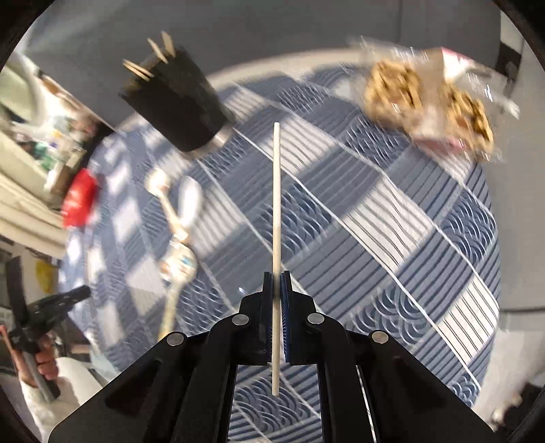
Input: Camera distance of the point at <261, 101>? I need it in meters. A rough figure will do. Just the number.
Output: 0.31
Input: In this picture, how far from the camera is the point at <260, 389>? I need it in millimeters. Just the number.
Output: 174
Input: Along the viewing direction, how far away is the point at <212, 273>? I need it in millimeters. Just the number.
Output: 236
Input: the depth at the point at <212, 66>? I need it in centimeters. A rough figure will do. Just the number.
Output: 36
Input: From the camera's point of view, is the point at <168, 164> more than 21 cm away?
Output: yes
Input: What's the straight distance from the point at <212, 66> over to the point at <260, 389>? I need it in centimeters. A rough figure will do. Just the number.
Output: 58
